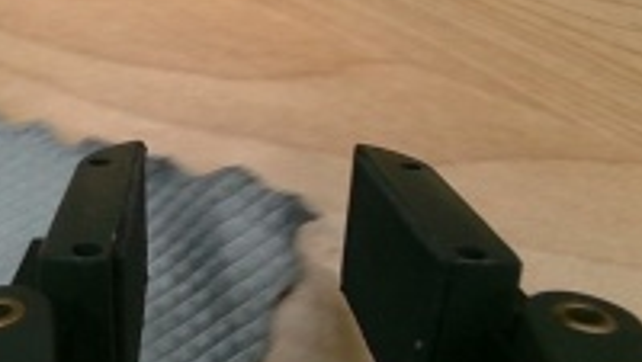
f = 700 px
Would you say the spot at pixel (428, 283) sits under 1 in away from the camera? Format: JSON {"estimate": false}
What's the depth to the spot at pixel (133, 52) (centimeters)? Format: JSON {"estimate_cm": 14}
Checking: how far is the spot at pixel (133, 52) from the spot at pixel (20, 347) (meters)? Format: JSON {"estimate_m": 0.09}
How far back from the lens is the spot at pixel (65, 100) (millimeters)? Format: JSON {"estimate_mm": 131}
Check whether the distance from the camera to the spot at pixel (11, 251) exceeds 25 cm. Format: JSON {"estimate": false}
